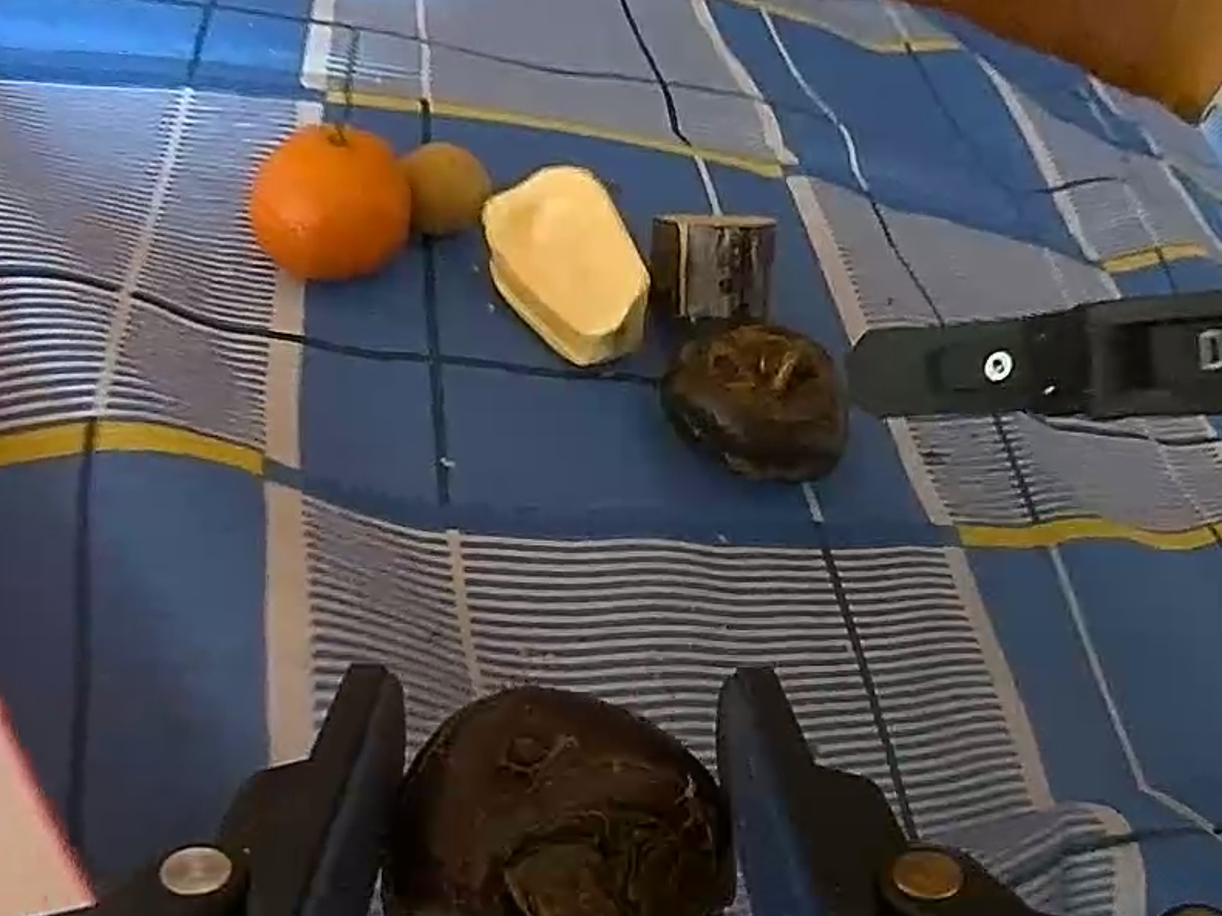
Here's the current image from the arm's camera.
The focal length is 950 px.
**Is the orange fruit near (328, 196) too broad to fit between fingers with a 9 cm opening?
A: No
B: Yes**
A

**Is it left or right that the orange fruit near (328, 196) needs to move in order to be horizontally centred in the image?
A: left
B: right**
B

